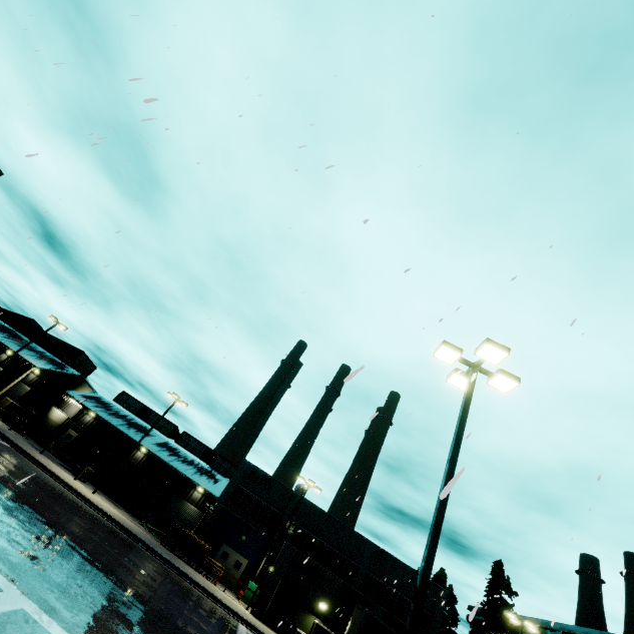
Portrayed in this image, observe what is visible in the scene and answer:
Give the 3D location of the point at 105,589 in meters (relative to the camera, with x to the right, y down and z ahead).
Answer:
(-6.87, 8.94, 10.33)

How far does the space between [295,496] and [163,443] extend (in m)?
19.6

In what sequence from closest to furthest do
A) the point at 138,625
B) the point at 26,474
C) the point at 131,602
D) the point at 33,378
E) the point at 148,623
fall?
the point at 138,625, the point at 148,623, the point at 131,602, the point at 26,474, the point at 33,378

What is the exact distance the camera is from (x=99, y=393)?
1880 inches

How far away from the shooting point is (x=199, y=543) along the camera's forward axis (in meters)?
28.4

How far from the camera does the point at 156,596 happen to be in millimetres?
13310

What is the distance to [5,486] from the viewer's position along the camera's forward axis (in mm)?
13482

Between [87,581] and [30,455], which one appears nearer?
[87,581]

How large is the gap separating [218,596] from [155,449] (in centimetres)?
2178

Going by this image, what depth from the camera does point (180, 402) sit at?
3215 centimetres

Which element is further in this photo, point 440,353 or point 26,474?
point 26,474

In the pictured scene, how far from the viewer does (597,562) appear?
4868 centimetres

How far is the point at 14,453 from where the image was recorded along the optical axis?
21969 mm

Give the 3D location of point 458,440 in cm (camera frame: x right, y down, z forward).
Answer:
(368, 324, 828)

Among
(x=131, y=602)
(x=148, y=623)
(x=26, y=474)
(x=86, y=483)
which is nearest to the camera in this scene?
(x=148, y=623)

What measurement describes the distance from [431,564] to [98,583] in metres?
10.9

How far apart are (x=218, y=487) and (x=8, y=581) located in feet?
115

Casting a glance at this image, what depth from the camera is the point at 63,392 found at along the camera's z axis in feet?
130

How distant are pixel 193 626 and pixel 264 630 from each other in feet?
38.1

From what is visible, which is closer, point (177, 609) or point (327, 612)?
point (177, 609)

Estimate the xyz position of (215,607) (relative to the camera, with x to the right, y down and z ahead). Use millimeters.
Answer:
(-6071, 17660, 19155)

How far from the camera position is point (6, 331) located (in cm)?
4134

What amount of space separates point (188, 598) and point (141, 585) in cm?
495
